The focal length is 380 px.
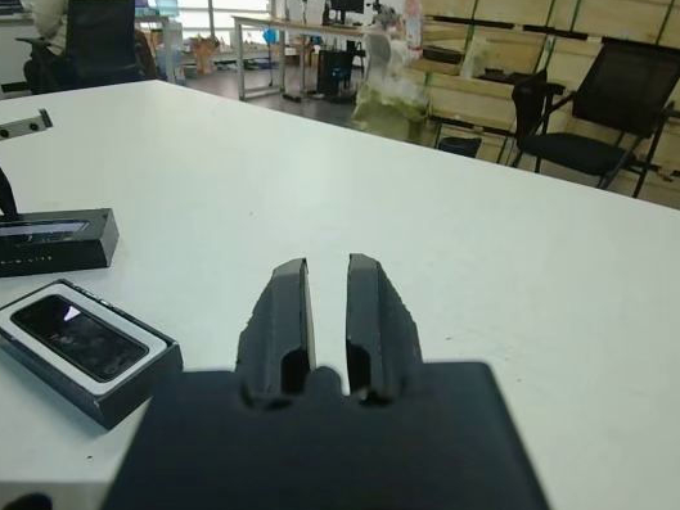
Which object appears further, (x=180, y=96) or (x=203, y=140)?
(x=180, y=96)

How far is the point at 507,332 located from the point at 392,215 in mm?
193

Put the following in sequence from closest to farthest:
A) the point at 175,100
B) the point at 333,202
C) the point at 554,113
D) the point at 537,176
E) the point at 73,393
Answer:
the point at 73,393 < the point at 333,202 < the point at 537,176 < the point at 175,100 < the point at 554,113

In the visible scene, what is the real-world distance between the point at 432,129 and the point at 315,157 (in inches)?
89.72

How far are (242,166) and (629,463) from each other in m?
0.486

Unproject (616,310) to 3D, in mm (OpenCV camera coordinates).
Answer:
(223, 45, 308)

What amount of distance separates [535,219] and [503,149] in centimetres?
224.5

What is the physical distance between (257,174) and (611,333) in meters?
0.408

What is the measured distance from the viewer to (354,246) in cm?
35.7

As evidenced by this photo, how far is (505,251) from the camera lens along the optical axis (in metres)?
0.377

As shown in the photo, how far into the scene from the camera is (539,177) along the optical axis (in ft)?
1.942

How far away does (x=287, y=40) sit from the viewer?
162.35 inches

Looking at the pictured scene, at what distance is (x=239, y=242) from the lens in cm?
34.5

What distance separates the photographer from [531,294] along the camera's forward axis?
0.314 m

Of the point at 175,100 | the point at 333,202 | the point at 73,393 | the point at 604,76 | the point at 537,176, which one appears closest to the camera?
the point at 73,393

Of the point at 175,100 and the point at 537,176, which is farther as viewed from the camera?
the point at 175,100

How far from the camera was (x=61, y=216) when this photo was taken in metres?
0.308

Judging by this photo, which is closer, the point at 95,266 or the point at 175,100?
the point at 95,266

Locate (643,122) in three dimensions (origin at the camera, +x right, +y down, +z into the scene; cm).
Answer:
(146.1, -63.6, 188.7)

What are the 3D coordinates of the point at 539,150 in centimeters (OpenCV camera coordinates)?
(102.8, -53.4, 202.6)

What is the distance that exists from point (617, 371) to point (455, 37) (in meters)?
2.884

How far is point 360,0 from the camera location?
3.503 meters

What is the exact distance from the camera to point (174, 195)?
41.7 cm
